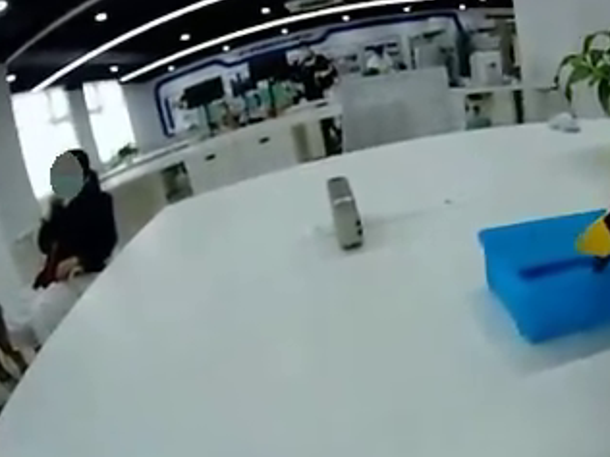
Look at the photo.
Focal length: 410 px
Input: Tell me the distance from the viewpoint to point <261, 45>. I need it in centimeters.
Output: 509.3 centimeters
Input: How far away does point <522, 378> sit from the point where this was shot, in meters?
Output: 0.242 meters
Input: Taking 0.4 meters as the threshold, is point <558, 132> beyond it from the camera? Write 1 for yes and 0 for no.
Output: 1
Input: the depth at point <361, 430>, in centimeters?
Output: 24.8 centimeters
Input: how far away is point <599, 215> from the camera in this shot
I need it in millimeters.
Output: 338 millimeters
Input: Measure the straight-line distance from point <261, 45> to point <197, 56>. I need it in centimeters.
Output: 90.0 centimeters
